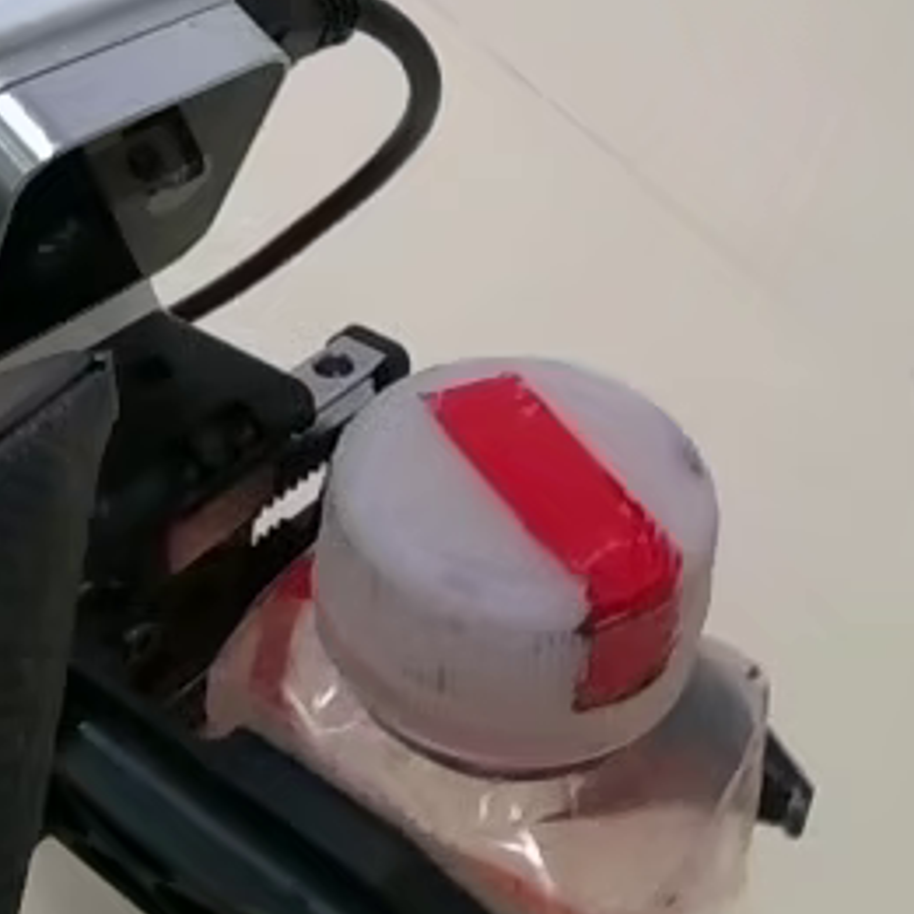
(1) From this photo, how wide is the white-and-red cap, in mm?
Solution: 35 millimetres
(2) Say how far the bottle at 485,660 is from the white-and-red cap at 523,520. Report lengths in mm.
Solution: 13 millimetres
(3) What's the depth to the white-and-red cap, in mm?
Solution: 122 millimetres
